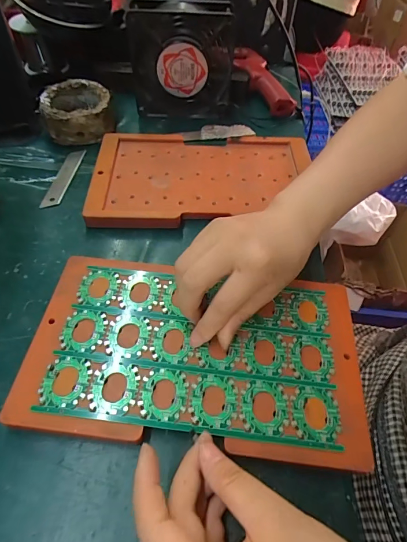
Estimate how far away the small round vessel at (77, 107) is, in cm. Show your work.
Opposite edges: (39, 111), (113, 111)
True size ~ 9.3 cm
Apparent size = 113 - 39 = 74 px
Focal length ~ 350 px
Distance = focal length * true size / apparent size = 350 * 9.3 / 74 = 44.0 cm
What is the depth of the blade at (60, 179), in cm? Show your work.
Opposite edges: (80, 150), (47, 207)
True size ~ 7.3 cm
Apparent size = sqrt((80 - 47)**2 + (207 - 150)**2) = 66 px
Distance = focal length * true size / apparent size = 350 * 7.3 / 66 = 38.7 cm
